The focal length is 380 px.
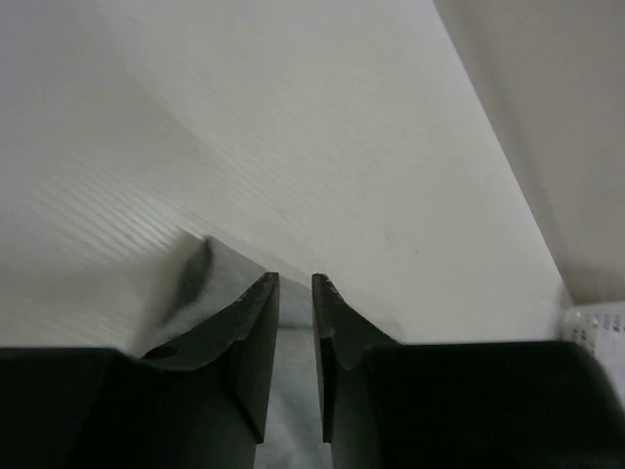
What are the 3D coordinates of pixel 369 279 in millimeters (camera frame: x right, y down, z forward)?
(48, 30, 287)

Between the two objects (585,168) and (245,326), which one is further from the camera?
(585,168)

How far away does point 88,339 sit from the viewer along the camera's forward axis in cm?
16.1

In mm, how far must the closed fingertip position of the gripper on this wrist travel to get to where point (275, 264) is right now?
78

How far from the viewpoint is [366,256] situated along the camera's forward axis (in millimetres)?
284

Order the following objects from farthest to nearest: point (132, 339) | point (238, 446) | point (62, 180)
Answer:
point (132, 339) → point (62, 180) → point (238, 446)

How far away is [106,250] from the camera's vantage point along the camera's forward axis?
16.5cm

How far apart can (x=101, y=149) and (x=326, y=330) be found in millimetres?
131

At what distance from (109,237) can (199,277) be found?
47mm

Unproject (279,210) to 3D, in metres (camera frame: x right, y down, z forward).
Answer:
(-0.015, -0.018, 0.228)

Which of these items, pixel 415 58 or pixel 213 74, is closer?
pixel 213 74

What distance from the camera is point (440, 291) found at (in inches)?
14.22

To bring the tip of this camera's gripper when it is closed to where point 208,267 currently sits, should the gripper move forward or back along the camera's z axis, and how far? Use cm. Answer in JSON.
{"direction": "forward", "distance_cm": 4.5}

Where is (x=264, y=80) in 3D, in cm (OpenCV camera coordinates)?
(-2.3, -9.1, 21.7)

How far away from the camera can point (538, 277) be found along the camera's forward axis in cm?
55.6

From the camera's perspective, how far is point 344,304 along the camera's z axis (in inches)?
4.24

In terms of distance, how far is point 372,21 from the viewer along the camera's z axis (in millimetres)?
281

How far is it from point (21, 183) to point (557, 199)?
60.6cm

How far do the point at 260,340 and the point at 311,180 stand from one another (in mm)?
145

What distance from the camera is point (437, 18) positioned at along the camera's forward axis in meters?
0.344

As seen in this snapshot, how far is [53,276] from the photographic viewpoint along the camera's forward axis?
0.152 meters

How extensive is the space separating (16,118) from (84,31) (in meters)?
0.046

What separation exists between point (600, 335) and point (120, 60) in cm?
74.1

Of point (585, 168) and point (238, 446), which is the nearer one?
point (238, 446)

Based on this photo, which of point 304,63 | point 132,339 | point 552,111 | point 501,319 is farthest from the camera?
point 501,319

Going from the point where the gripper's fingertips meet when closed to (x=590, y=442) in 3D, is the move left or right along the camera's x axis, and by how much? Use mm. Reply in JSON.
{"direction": "right", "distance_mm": 27}

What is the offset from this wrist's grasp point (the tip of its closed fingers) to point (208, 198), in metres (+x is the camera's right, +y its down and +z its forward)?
(-0.045, -0.038, 0.047)
